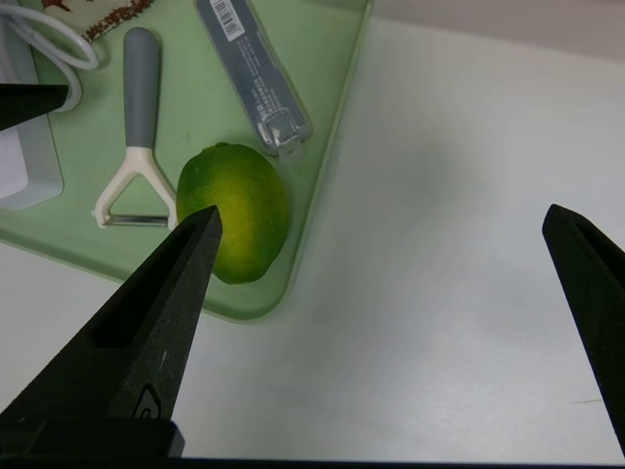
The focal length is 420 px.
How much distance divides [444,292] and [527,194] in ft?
0.27

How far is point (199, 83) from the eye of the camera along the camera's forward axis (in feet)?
1.03

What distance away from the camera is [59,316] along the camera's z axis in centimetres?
33.6

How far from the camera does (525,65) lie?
10.30 inches

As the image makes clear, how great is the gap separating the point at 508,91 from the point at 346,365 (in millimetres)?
208

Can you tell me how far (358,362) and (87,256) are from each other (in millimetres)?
217

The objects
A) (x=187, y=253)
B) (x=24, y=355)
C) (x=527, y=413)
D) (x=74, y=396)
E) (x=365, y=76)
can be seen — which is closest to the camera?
(x=74, y=396)

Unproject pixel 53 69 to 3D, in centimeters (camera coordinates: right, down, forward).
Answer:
(-20.3, -13.0, 34.7)

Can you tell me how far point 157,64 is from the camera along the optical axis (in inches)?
12.31

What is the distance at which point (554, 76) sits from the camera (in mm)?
257

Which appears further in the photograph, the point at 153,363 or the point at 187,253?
the point at 187,253

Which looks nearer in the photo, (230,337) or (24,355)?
(230,337)

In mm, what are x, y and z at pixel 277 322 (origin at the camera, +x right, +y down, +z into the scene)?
(-24, 60, 293)

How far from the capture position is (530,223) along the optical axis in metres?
0.26

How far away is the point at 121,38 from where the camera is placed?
0.33 m

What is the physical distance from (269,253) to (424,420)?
0.479ft

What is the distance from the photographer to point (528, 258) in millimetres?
255

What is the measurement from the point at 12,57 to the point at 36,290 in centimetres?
17.3

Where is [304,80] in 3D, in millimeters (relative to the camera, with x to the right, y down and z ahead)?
(-5, -107, 295)

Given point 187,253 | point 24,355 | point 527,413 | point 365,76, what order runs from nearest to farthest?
point 187,253
point 527,413
point 365,76
point 24,355

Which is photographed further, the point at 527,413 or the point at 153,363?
the point at 527,413

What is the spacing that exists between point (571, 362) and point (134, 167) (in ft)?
1.04

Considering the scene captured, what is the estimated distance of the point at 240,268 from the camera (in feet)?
0.81
